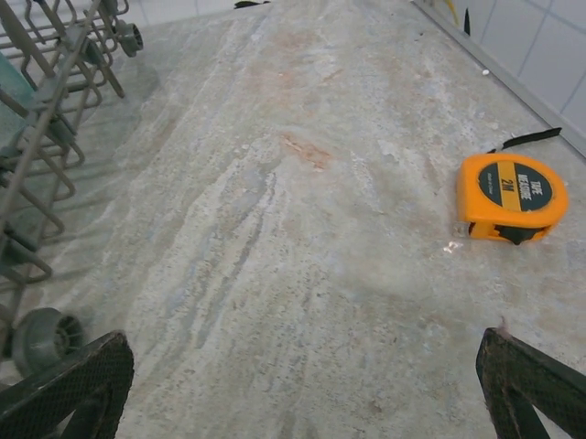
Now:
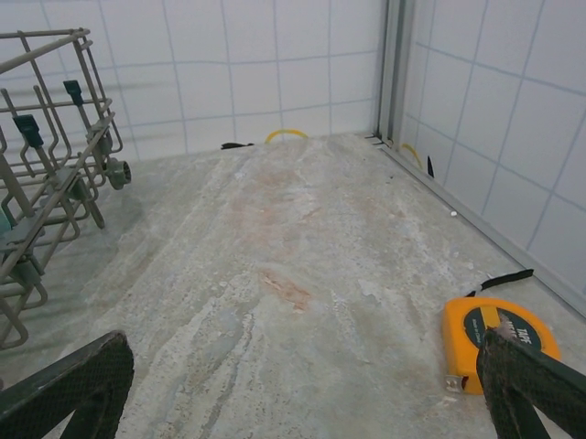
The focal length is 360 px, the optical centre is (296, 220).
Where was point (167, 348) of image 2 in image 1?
[198, 203]
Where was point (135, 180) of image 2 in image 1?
[147, 47]
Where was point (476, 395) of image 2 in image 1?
[481, 240]
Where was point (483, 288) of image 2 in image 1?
[505, 147]
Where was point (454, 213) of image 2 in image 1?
[486, 72]
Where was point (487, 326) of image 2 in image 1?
[501, 179]
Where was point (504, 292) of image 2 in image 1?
[526, 150]
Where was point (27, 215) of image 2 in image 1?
[48, 76]
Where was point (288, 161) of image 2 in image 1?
[308, 19]
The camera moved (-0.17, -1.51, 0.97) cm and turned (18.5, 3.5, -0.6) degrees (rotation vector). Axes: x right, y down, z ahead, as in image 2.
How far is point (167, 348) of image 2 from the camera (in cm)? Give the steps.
Match in image 1: (198, 203)
Lens distortion: small
Without the rotation = (198, 203) rotated by (-18.5, -3.5, 0.6) degrees = (169, 321)
Parallax in y = 321 - 348 = -27 px
Pixels from centre = 321 - 220 = 101 px
Depth = (focal length * move down - pixels from centre * move ahead) / parallax = (360 * (-1.51) - 101 * 0.97) / (-27) = (-543.6 - 97.97) / (-27) = -641.57 / (-27) = 23.8 cm
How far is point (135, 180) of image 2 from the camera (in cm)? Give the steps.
Match in image 1: (147, 47)
Lens distortion: small
Without the rotation = (147, 47) rotated by (-18.5, -3.5, 0.6) degrees = (137, 171)
Parallax in y = 171 - 180 = -9 px, too small to triangulate
Depth: about 43.9 cm
